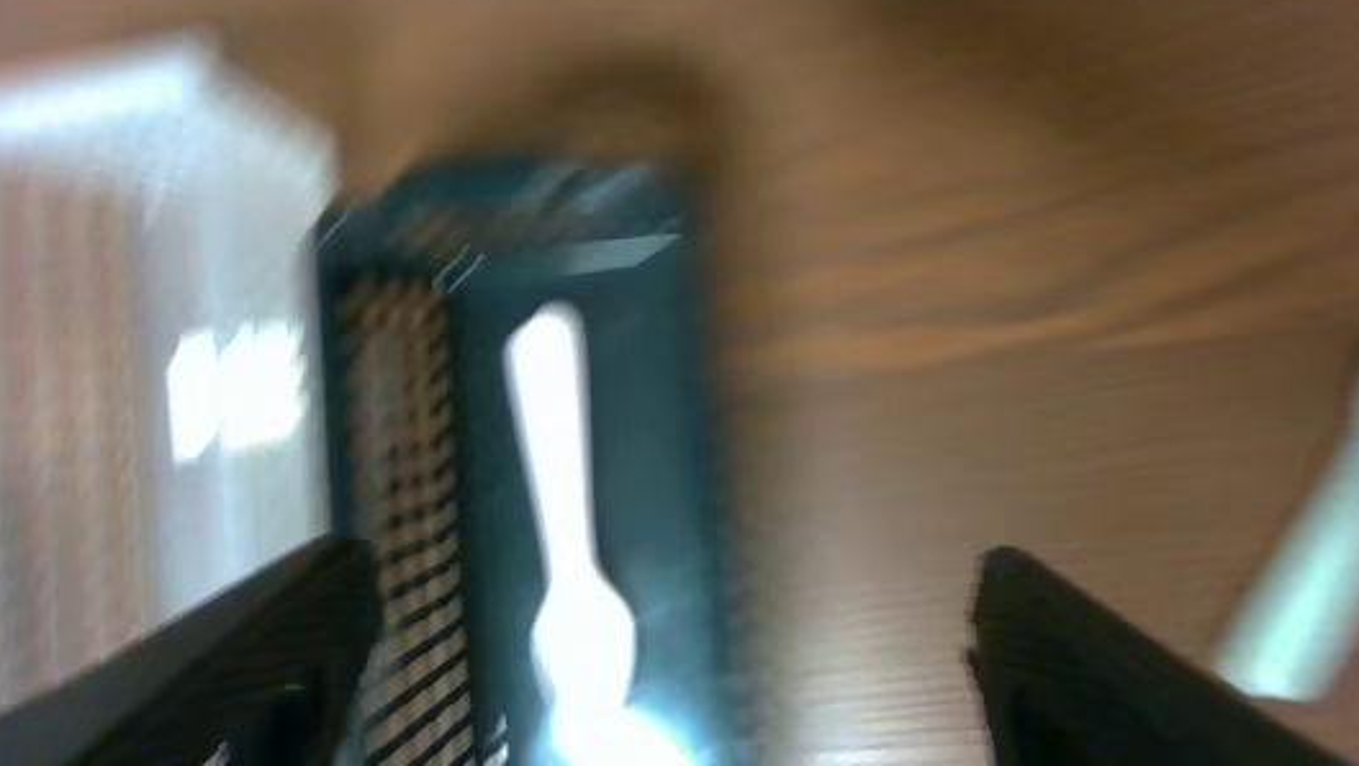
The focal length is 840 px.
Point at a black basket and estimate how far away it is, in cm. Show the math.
Pixel: (507, 235)
Opposite edges: (333, 490), (714, 450)
Apparent size = sqrt((714 - 333)^2 + (490 - 450)^2) = 383 px
True size: about 14.1 cm
Depth = focal length * true size / apparent size = 840 * 14.1 / 383 = 30.9 cm
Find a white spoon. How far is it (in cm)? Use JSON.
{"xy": [587, 623], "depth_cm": 33.3}
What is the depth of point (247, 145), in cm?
32.4
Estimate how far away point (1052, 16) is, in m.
0.321
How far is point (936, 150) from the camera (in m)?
0.326
